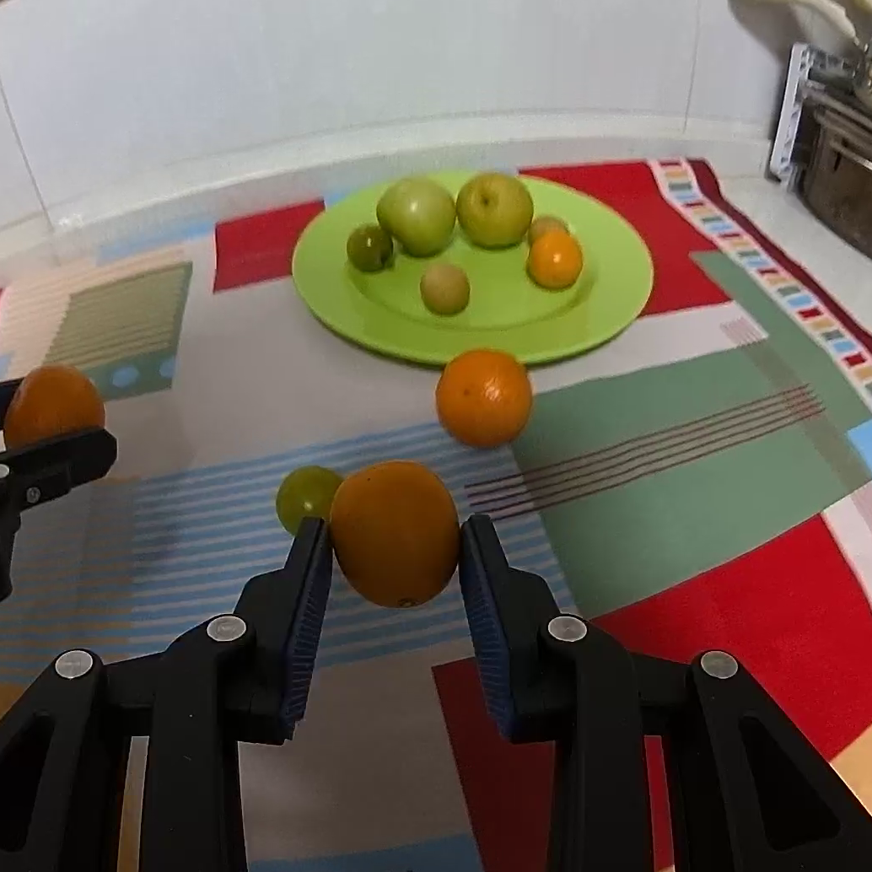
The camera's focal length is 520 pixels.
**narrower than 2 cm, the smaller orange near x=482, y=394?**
no

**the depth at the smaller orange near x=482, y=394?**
200 mm

